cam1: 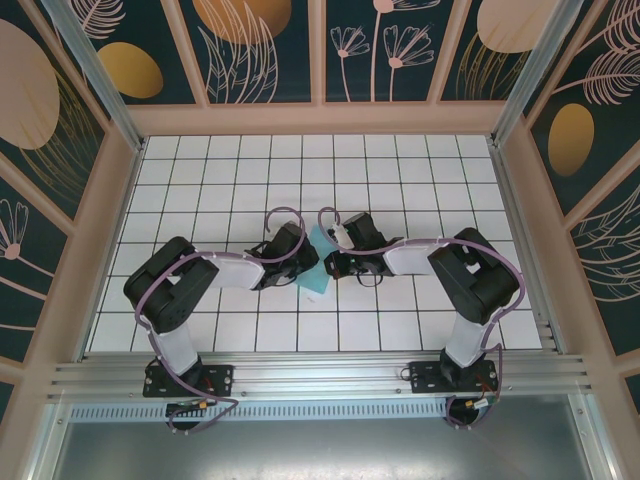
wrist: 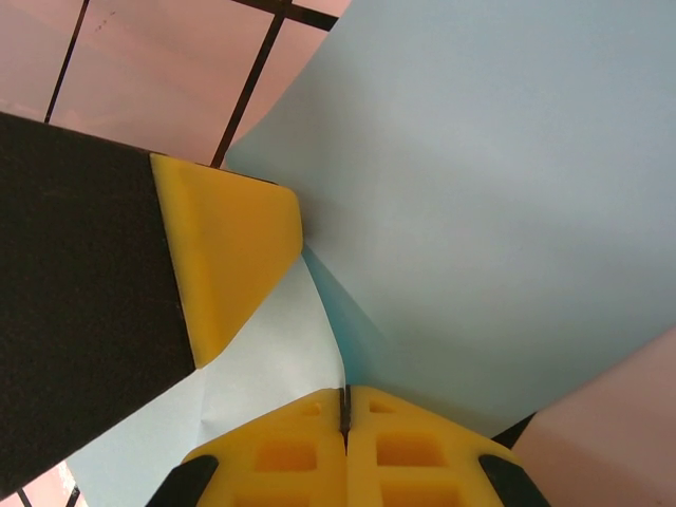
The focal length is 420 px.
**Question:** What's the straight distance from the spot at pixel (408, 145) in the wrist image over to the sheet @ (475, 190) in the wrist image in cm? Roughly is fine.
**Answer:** 2

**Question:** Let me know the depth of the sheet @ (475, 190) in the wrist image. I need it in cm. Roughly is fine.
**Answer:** 9

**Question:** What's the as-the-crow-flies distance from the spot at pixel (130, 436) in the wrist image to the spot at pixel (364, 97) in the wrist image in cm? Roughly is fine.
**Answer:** 13

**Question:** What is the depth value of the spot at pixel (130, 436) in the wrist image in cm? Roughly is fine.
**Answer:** 13

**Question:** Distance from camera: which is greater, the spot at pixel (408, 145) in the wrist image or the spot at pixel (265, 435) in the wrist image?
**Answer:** spot at pixel (408, 145) in the wrist image

